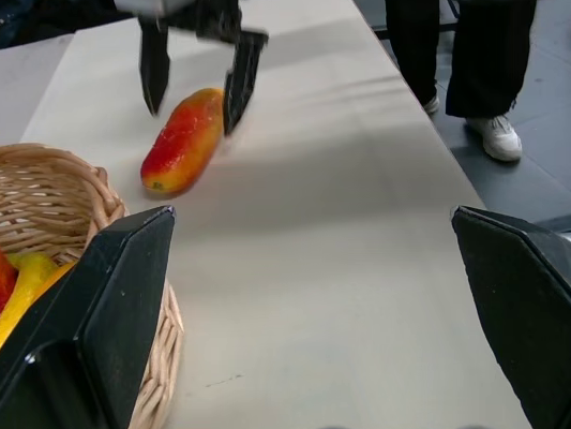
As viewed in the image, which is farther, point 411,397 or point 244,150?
point 244,150

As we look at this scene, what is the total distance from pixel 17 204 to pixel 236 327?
0.16 meters

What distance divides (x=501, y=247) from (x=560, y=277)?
0.02 metres

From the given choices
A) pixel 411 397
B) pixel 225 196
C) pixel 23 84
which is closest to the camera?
pixel 411 397

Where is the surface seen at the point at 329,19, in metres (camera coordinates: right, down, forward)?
(0.055, -0.243, 0.518)

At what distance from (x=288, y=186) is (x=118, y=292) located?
27.0 cm

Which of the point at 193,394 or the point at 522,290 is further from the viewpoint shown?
the point at 193,394

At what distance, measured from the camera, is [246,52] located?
0.30m

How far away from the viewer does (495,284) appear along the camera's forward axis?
8.6 centimetres

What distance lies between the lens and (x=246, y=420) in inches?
8.84

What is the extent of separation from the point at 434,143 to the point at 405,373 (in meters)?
0.19

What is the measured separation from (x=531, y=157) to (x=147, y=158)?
1.31 metres

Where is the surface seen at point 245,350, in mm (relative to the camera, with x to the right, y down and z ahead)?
(-23, 80, 251)

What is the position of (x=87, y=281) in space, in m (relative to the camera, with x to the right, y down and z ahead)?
(-0.031, 0.011, 0.066)

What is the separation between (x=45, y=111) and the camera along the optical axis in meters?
0.49

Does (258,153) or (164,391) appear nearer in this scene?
(164,391)

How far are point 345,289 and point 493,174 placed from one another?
46.99 inches

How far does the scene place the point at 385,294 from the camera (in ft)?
0.85

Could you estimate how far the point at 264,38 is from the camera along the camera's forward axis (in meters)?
0.31

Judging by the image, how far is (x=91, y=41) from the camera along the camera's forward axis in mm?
613

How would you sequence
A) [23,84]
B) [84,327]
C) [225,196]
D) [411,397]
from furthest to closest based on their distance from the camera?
[23,84] → [225,196] → [411,397] → [84,327]

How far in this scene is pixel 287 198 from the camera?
0.33 meters

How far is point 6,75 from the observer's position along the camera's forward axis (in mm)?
597
